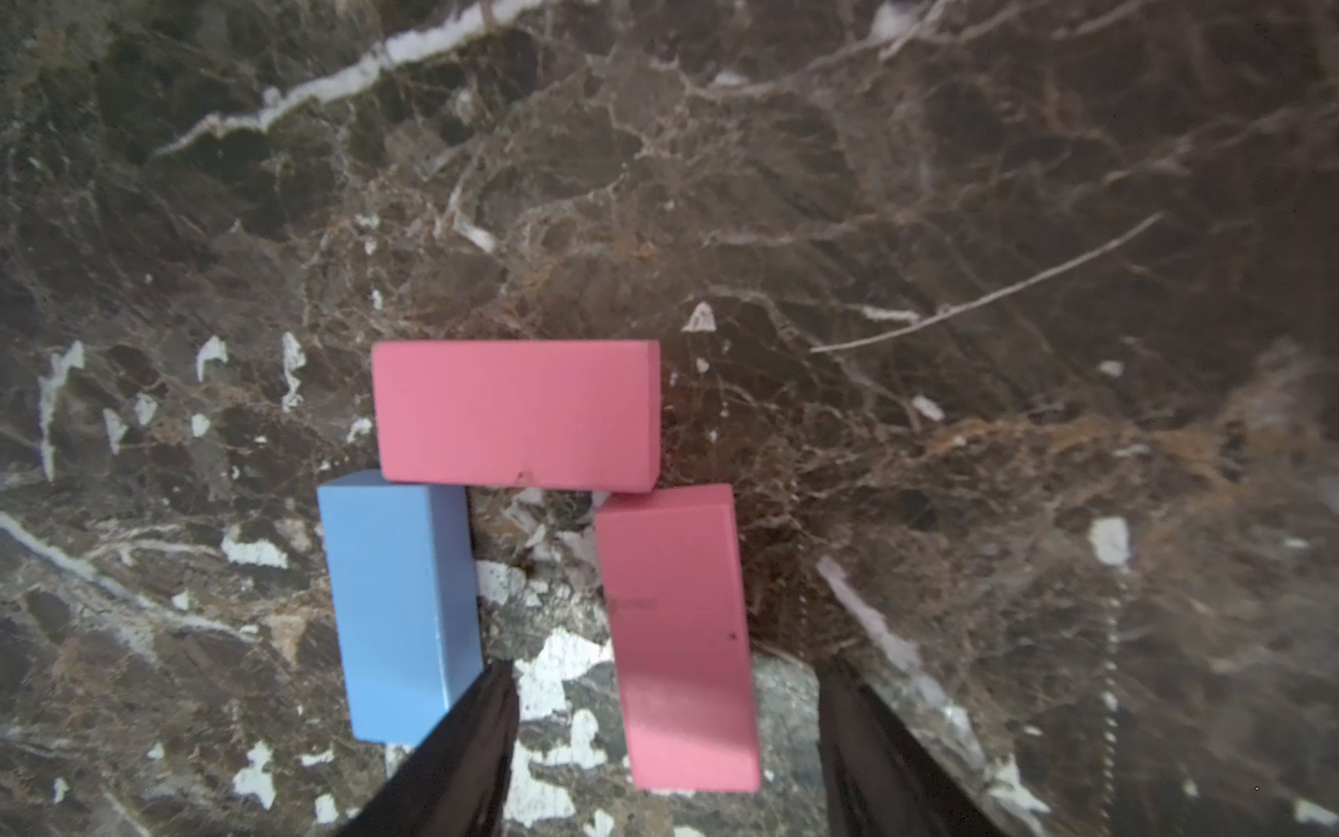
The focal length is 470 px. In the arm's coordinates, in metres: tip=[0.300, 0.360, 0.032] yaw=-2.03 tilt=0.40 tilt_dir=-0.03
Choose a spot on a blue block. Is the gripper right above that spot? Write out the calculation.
Blue block: at (397, 530)
Spot straight below the gripper: (671, 673)
Error right in the image ≈ -0.061 m
Error up in the image ≈ 0.027 m
Image right, in the arm's axes = (cos(yaw), sin(yaw)) = (cos(-2.03), sin(-2.03)) = (-0.443, -0.896)
Image up, in the arm's axes = (-sin(yaw), cos(yaw)) = (0.896, -0.443)
Move = error right × image right + error up × image up = -0.061 × (-0.443, -0.896) + 0.027 × (0.896, -0.443) = (0.051, 0.043) m
New position = tip + move = (0.300, 0.360) + (0.051, 0.043) = (0.351, 0.403) m
Distance to move = √(0.051² + 0.043²) = 0.067 m
Lined up (within 0.02 m)? 0.067 ≥ 0.02, so no
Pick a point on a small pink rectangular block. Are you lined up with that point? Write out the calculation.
Small pink rectangular block: at (541, 413)
Spot straight below the gripper: (671, 673)
Error right in the image ≈ -0.027 m
Error up in the image ≈ 0.052 m
Image right, in the arm's axes = (cos(yaw), sin(yaw)) = (cos(-2.03), sin(-2.03)) = (-0.443, -0.896)
Image up, in the arm's axes = (-sin(yaw), cos(yaw)) = (0.896, -0.443)
Move = error right × image right + error up × image up = -0.027 × (-0.443, -0.896) + 0.052 × (0.896, -0.443) = (0.059, 0.001) m
New position = tip + move = (0.300, 0.360) + (0.059, 0.001) = (0.359, 0.361) m
Distance to move = √(0.059² + 0.001²) = 0.059 m
Lined up (within 0.02 m)? 0.059 ≥ 0.02, so no
